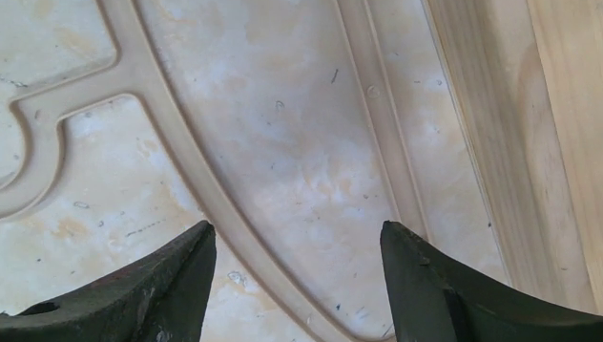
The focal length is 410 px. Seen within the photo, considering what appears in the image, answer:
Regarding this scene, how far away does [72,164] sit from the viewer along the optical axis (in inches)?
7.75

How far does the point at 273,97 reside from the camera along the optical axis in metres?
0.202

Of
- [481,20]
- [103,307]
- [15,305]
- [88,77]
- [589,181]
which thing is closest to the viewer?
[103,307]

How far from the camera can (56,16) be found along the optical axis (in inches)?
7.02

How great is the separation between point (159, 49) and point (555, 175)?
0.611ft

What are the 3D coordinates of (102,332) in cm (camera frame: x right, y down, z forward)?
(-3.2, 2.6, 6.6)

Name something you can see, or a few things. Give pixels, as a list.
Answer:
- hanger (194, 155)

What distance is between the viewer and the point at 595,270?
0.851 ft

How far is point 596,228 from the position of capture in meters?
0.250

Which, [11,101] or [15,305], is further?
[15,305]

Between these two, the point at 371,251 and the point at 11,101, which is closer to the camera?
the point at 11,101

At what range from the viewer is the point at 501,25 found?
158 millimetres

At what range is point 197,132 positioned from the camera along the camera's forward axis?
201 millimetres

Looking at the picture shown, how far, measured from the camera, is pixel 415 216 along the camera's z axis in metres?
0.233

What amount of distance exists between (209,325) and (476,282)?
0.180m

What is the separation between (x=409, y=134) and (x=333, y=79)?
0.051 meters

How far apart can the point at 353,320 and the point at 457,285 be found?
17.2cm

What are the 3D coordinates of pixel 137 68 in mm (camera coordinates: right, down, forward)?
(-74, -47, 189)
